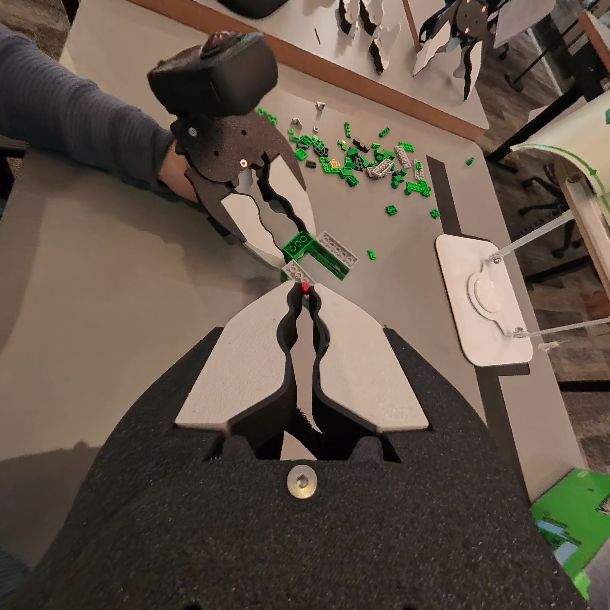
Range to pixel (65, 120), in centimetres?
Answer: About 21.6 centimetres
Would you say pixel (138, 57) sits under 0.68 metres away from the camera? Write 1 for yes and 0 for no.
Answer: 1
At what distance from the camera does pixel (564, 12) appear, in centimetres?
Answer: About 335.6 centimetres
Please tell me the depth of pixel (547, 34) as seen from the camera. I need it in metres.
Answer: About 3.472 metres
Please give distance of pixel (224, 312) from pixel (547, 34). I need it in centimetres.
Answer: About 592.7 centimetres
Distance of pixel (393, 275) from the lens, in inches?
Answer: About 15.1 inches
